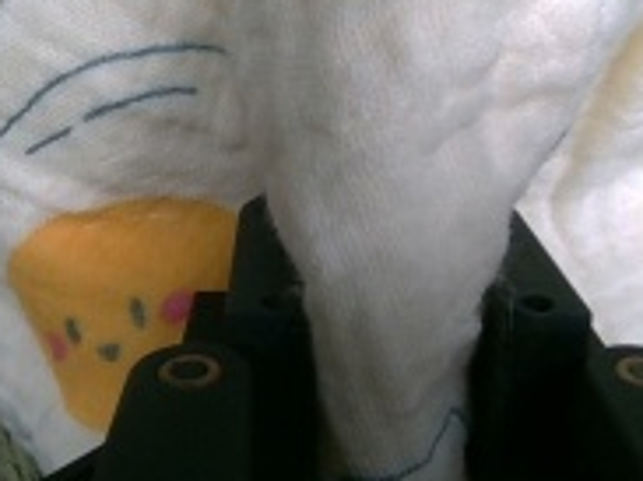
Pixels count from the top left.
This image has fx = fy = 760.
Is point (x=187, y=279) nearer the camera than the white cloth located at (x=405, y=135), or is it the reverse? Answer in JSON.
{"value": "white cloth located at (x=405, y=135)"}
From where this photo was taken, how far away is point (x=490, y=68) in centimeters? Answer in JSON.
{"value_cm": 7.3}
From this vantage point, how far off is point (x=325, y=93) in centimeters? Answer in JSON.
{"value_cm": 7.4}
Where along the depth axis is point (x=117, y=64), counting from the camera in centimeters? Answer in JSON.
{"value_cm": 8.8}
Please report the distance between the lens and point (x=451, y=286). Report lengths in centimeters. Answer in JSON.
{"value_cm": 7.7}
